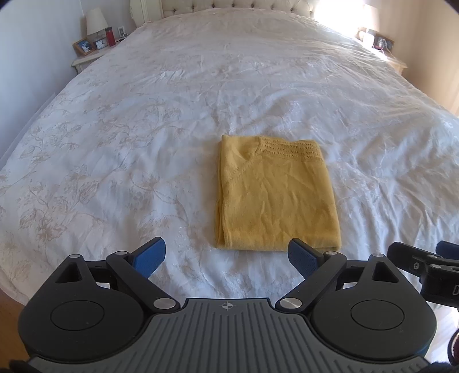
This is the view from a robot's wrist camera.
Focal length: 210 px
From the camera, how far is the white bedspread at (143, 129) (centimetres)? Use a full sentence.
The distance from the camera to the white bedspread at (143, 129) is 49.1 centimetres.

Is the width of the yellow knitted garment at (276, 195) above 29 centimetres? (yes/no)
No.

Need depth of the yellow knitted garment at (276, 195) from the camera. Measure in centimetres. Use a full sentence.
The depth of the yellow knitted garment at (276, 195) is 35.3 centimetres.

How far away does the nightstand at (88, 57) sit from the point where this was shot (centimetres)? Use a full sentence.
The distance from the camera to the nightstand at (88, 57) is 123.2 centimetres.

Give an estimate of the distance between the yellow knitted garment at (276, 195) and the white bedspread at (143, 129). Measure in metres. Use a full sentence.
The 3D distance between the yellow knitted garment at (276, 195) and the white bedspread at (143, 129) comes to 0.364 metres.

